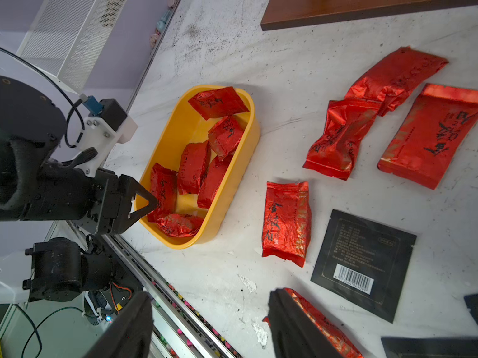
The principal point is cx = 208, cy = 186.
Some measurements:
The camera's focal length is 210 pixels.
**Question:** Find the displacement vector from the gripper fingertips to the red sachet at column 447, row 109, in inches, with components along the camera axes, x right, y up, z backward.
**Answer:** [10.1, 4.9, -5.1]

